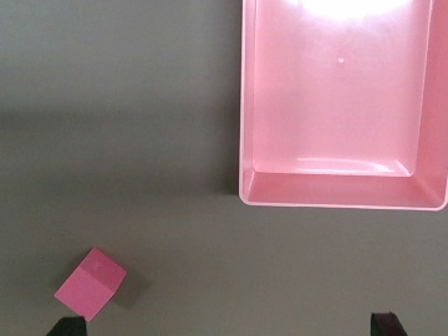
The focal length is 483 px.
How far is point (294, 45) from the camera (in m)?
0.61
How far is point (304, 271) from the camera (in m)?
0.69
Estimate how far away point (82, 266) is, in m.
0.65
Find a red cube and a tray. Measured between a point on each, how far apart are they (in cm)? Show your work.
Red cube: at (88, 284), depth ≈ 64.1 cm
Tray: at (344, 199), depth ≈ 57.9 cm
Gap across the image ≈ 35.1 cm
Depth gap = 64.1 - 57.9 = 6.2 cm
Total distance = √(gap across the image² + depth gap²) = √(35.1² + 6.2²) = 35.6 cm
